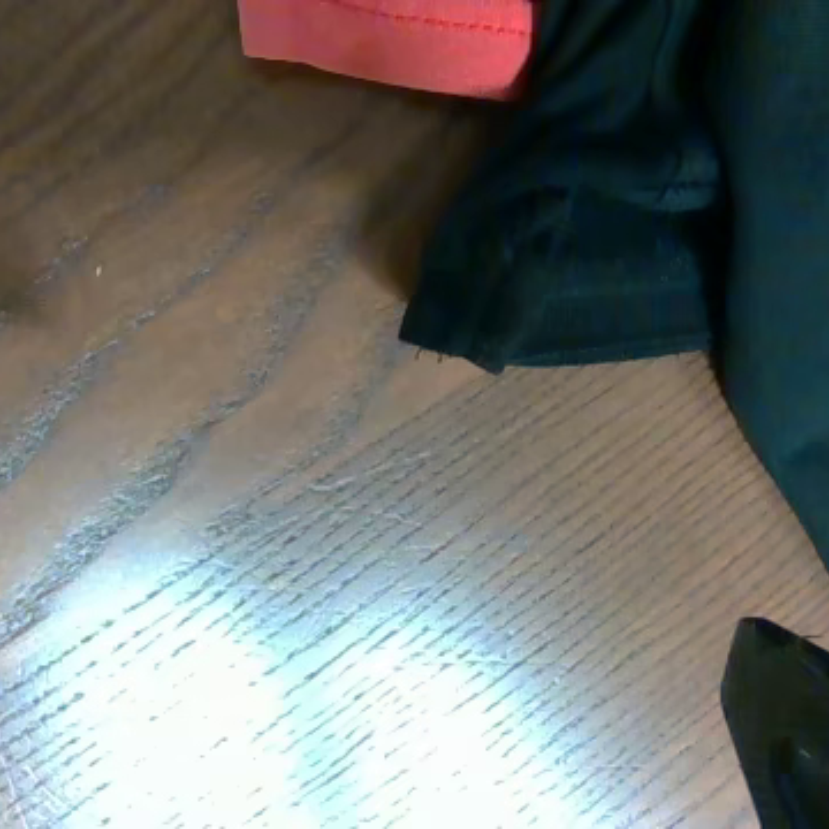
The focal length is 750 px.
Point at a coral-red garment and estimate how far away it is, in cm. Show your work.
Position in the image: (427, 44)
Endpoints: (245, 49), (528, 49)
Size in the image = 528 - 245 = 283 px
Real size ≈ 5.4 cm
Distance from the camera = focal length × real size / size in the image = 750 × 5.4 / 283 = 14.3 cm
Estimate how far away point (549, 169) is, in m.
0.140
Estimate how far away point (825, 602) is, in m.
0.202
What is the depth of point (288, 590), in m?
0.172
